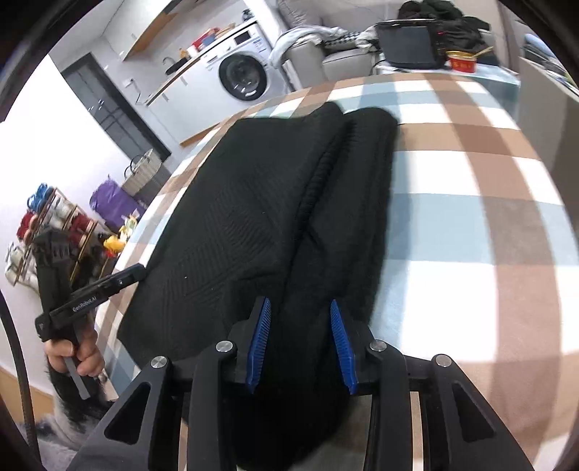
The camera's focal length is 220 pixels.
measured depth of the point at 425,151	20.5 centimetres
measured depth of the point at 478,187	15.4 centimetres
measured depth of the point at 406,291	14.4 centimetres
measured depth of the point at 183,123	227.0 centimetres
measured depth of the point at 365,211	17.2 centimetres
